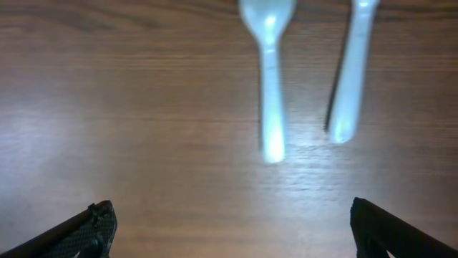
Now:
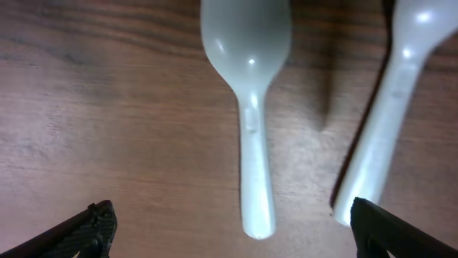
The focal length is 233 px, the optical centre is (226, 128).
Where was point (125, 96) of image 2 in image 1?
[182, 51]
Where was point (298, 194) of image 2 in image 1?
[301, 121]
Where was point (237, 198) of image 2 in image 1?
[258, 130]
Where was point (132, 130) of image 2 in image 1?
[183, 77]
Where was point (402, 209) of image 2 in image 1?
[375, 128]
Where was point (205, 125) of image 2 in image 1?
[236, 70]
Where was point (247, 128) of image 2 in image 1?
[267, 66]
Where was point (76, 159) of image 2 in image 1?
[138, 106]
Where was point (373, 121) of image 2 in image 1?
[347, 56]
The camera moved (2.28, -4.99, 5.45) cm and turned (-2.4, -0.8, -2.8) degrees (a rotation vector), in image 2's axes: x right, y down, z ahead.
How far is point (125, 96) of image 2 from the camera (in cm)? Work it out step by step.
In image 1: (182, 51)
Lens distortion: small
Without the rotation = (182, 51) rotated by (2.4, 0.8, 2.8) degrees = (189, 38)
Parallax in x = 189 − 125 = 64 px
Pixels from centre = 189 − 226 = -37 px
Depth = (focal length × move right − pixels from centre × move ahead) / parallax = (233 × 2.28 − (-37) × 5.45) / 64 = (531.24 − (-201.65)) / 64 = 732.89 / 64 = 11.5 cm
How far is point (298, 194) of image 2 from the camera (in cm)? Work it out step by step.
In image 1: (301, 121)
Lens distortion: small
Without the rotation = (301, 121) rotated by (2.4, 0.8, 2.8) degrees = (305, 115)
Parallax in y = 115 − 194 = -79 px
Pixels from centre = 115 − 128 = -13 px
Depth = (focal length × move down − pixels from centre × move ahead) / parallax = (233 × (-4.99) − (-13) × 5.45) / (-79) = (-1162.67 − (-70.85)) / (-79) = -1091.82 / (-79) = 13.8 cm
